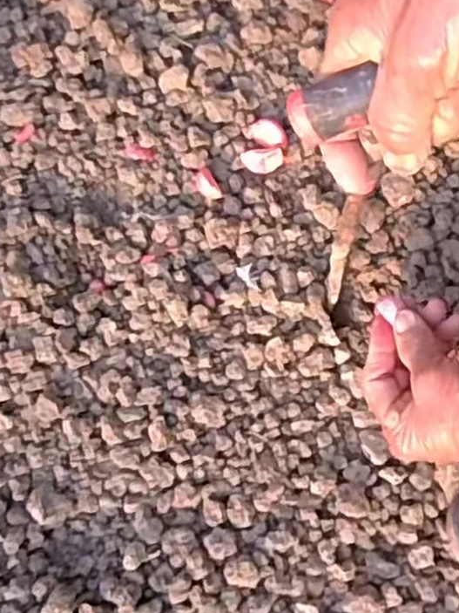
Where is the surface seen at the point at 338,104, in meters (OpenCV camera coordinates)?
(0.046, -0.085, 0.286)

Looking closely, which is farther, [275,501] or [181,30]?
[181,30]

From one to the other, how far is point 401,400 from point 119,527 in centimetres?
21.3

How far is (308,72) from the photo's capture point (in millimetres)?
550

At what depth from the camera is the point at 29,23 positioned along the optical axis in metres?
0.582

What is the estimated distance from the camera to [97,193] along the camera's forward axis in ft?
1.794

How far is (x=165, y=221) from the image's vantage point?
0.517 metres

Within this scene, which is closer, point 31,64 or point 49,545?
point 49,545

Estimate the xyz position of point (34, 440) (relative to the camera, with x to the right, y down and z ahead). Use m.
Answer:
(-0.138, 0.094, 0.503)

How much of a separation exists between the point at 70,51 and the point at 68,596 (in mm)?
407

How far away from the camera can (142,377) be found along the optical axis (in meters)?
0.507

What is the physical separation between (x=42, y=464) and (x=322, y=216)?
26.8cm

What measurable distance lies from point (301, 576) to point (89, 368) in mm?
205

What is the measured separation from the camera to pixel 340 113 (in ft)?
0.944

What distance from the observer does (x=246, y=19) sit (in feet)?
1.839

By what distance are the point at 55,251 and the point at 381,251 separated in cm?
24.4

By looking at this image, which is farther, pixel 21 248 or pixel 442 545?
pixel 21 248

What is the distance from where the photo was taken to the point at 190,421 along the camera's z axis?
0.495 meters

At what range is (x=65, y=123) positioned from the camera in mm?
553

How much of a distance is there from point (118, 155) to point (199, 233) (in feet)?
0.314

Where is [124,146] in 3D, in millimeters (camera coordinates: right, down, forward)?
(-83, -127, 547)
